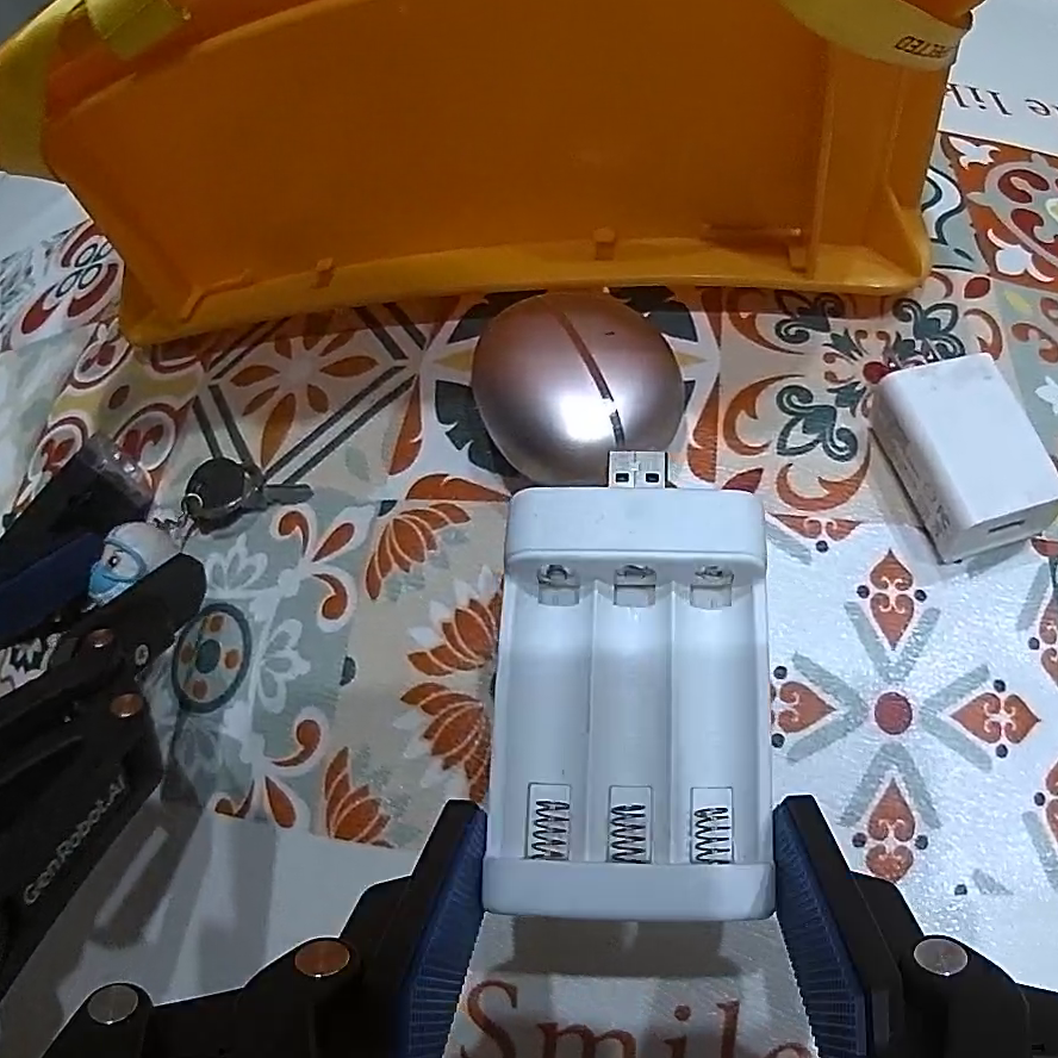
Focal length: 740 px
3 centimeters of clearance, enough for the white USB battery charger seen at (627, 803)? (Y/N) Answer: N
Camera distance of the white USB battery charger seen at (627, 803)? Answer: About 12 centimeters.
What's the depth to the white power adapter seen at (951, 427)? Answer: Its depth is about 16 centimeters.
